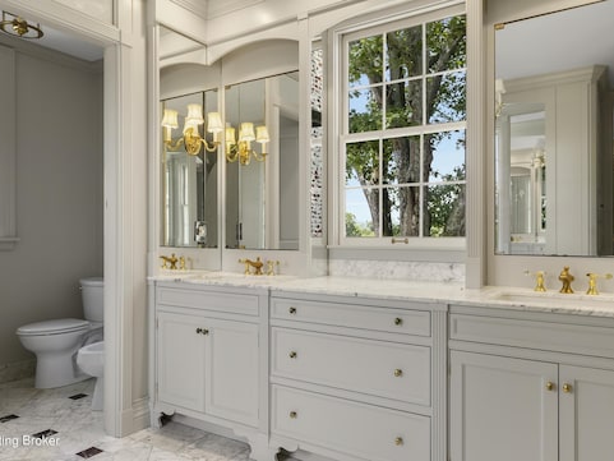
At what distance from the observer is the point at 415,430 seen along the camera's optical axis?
6.61ft

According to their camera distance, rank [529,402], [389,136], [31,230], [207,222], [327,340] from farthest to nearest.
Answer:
1. [31,230]
2. [207,222]
3. [389,136]
4. [327,340]
5. [529,402]

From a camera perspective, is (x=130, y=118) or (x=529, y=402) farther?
(x=130, y=118)

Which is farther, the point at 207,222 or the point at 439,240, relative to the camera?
the point at 207,222

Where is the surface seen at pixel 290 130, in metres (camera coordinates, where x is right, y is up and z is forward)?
(-0.10, 0.65, 3.09)

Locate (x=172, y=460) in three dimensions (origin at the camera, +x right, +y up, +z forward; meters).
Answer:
(-0.69, -1.20, 2.54)

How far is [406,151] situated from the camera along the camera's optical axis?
2.73m

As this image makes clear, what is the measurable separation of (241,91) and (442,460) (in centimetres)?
261

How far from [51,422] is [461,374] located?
2.58 m

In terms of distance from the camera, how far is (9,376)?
3962mm

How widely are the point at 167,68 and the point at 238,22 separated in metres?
0.57

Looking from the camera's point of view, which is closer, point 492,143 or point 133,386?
point 492,143

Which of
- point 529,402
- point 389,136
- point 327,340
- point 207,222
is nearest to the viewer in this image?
point 529,402

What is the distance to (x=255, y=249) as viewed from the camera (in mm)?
3274

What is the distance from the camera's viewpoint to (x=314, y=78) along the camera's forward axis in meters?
2.93

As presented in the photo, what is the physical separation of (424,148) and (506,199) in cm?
57

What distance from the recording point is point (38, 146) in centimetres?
417

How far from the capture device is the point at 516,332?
179 centimetres

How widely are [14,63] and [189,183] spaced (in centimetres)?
186

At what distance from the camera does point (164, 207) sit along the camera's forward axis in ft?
10.8

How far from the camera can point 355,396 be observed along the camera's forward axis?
2.18 meters

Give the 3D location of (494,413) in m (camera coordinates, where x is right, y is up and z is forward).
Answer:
(0.75, -0.73, 1.84)

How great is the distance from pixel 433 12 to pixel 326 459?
244 centimetres
